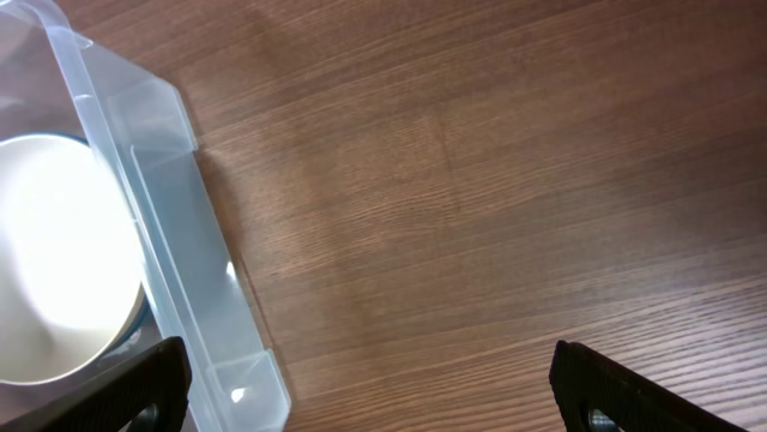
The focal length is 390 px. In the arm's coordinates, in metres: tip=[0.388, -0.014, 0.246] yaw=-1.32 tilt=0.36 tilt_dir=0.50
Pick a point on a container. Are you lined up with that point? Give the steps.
Container: pixel (76, 91)
Spot straight below the gripper: (407, 230)
Offset right in the picture ≈ -0.195 m
Offset up in the picture ≈ 0.095 m
Picture right, in the arm's axes = (cos(yaw), sin(yaw)) = (cos(-1.32), sin(-1.32)) = (0.248, -0.969)
Picture up, in the arm's axes = (-sin(yaw), cos(yaw)) = (0.969, 0.248)
Move = offset right × picture right + offset up × picture up = -0.195 × (0.248, -0.969) + 0.095 × (0.969, 0.248) = (0.044, 0.213) m
Goal = tip + move = (0.388, -0.014) + (0.044, 0.213) = (0.432, 0.199) m
Distance to move = √(0.044² + 0.213²) = 0.217 m
Lined up (within 0.02 m)? 0.217 ≥ 0.02, so no
